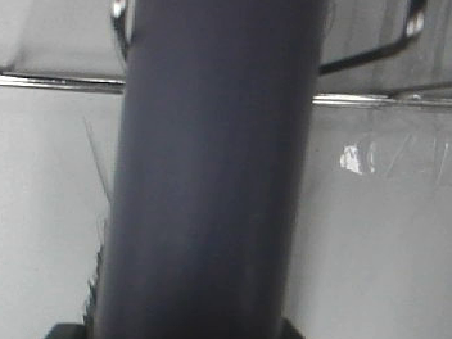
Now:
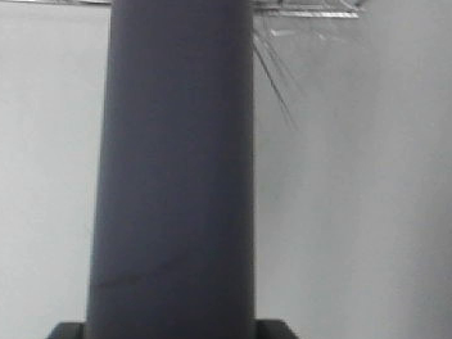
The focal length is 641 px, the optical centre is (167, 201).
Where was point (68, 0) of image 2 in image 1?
[56, 87]
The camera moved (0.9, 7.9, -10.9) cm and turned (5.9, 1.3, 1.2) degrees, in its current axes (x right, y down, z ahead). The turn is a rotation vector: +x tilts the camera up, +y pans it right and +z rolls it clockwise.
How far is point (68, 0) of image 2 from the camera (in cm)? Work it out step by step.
Same point in image 1: (56, 87)
Lens distortion: small
Without the rotation = (56, 87) rotated by (-5.9, -1.3, -1.2) degrees = (41, 156)
Disparity in y = 156 − 0 = 156 px
Pixels from centre = 156 − 201 = -45 px
Depth = (focal length × move down − pixels from centre × move ahead) ÷ disparity = (641 × 7.9 − (-45) × (-10.9)) ÷ 156 = (5063.9 − 490.5) ÷ 156 = 4573.4 ÷ 156 = 29.3 cm
